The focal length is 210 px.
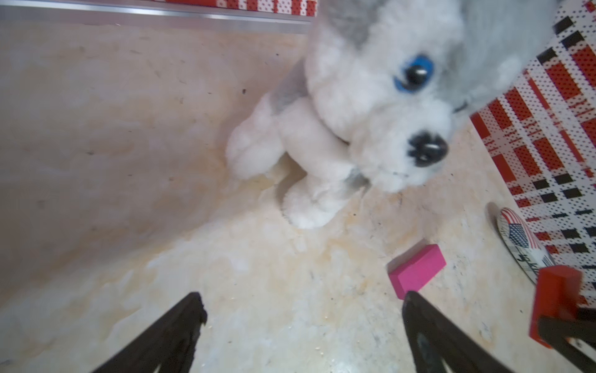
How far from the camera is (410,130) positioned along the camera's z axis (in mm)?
93

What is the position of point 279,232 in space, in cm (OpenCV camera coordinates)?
(-2.2, 4.8, 22.2)

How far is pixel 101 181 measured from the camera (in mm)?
176

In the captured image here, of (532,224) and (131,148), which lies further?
(532,224)

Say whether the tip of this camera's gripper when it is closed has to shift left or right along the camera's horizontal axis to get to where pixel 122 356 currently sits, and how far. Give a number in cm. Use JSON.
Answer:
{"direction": "left", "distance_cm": 5.2}

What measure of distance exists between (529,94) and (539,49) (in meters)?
0.527

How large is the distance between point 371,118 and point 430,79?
27 mm

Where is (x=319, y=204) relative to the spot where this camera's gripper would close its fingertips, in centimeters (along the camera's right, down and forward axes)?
(1.9, -3.3, 10.7)

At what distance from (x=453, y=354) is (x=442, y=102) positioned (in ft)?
0.296

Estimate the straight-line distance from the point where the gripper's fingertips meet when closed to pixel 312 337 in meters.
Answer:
0.142

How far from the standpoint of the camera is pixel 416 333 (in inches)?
3.30

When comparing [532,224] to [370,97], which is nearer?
[370,97]

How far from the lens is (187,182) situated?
0.659 feet

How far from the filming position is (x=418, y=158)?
97 mm

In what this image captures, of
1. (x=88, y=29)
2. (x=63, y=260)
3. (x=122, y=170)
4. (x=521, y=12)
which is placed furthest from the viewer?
(x=88, y=29)

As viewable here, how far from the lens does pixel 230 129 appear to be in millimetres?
234

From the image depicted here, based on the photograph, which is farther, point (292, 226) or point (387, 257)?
point (387, 257)

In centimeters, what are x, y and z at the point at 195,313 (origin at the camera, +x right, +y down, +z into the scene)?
(-4.5, 5.2, 9.0)

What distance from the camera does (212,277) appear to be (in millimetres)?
186

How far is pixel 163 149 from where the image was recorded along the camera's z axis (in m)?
0.202

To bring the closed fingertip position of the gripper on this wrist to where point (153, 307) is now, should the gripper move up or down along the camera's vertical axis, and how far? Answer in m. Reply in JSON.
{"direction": "down", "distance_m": 0.041}

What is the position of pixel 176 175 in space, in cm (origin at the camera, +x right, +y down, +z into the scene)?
(-11.8, -0.8, 19.9)

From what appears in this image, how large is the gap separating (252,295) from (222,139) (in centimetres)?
15.1

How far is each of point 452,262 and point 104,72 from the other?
1.570ft

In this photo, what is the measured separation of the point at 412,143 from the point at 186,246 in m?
0.190

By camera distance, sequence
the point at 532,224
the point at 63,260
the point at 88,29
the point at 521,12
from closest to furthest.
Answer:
1. the point at 521,12
2. the point at 63,260
3. the point at 88,29
4. the point at 532,224

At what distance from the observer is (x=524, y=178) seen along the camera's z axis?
18.62 inches
